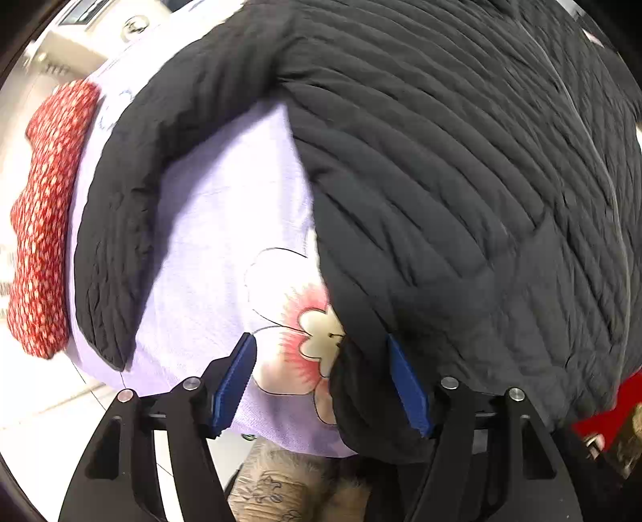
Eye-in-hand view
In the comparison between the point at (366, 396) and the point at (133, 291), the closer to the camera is the point at (366, 396).
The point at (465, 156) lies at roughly 4.7 inches from the camera.
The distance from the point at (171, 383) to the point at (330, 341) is 7.0 inches.
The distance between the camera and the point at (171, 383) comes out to 8.0 inches.
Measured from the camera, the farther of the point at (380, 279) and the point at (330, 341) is the point at (330, 341).
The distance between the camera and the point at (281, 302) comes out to 7.0 inches.
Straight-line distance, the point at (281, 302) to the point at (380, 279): 3.2 inches.
